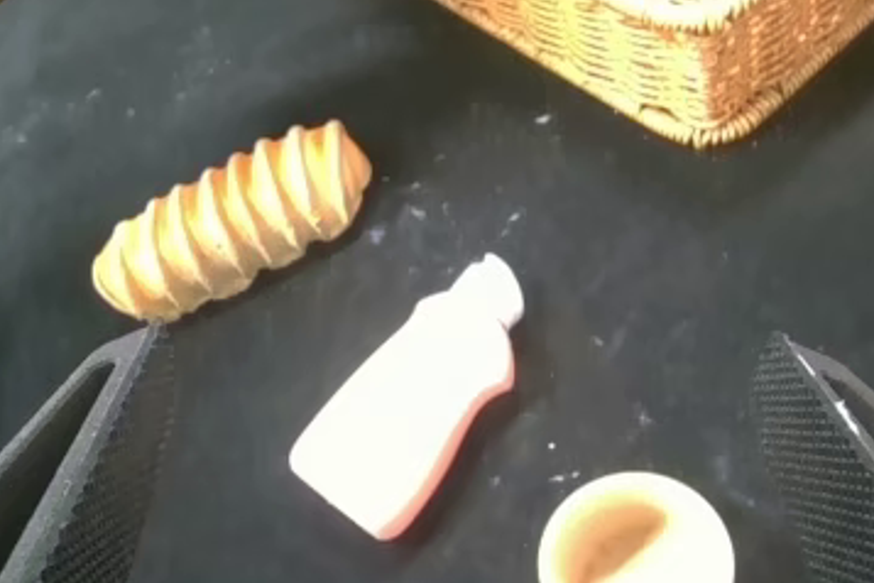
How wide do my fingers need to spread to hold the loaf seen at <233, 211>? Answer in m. 0.055 m
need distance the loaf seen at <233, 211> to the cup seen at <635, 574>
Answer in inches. 9.4 in
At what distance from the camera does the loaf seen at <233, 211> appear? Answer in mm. 372 mm
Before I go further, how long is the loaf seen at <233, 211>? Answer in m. 0.146 m
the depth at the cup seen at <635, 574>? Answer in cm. 26.7 cm
